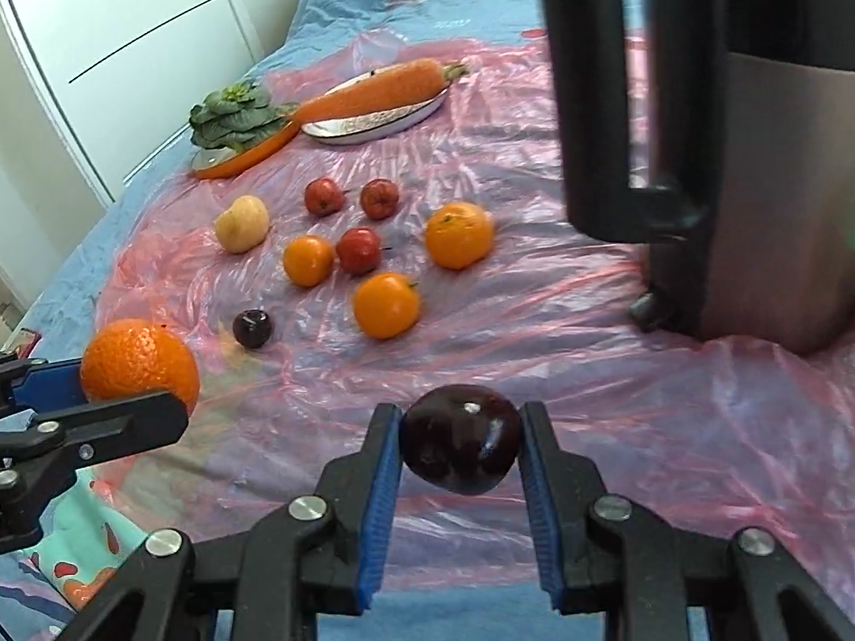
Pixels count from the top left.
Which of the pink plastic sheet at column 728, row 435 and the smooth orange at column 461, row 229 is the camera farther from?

The smooth orange.

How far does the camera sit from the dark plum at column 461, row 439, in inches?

Roughly 4.1 in.

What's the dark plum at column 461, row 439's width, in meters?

Roughly 0.028 m.

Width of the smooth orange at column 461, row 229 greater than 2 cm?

Yes.

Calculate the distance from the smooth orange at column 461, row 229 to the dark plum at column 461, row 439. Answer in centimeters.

Roughly 21.2 cm.

